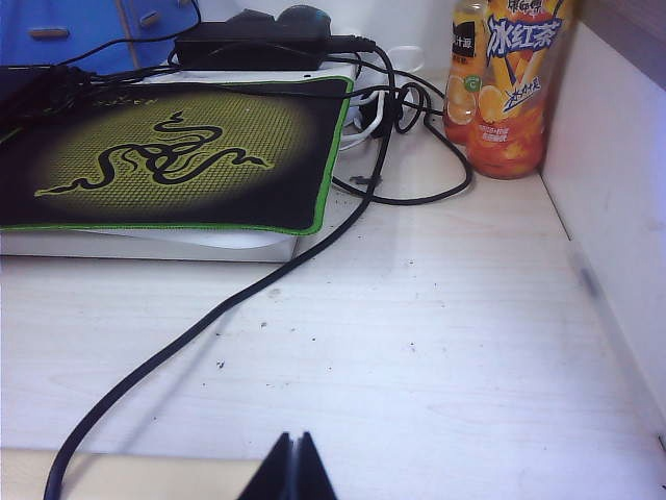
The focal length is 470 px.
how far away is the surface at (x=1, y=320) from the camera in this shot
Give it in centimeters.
31 centimeters.

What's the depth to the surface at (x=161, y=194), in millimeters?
I'd say 309 millimeters.

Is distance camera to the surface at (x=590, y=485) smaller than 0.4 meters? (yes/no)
Yes

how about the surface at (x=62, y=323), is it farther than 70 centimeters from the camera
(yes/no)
No

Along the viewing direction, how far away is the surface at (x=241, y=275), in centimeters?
I'd say 34 centimeters.

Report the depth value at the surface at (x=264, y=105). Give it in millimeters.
Around 418 millimeters.

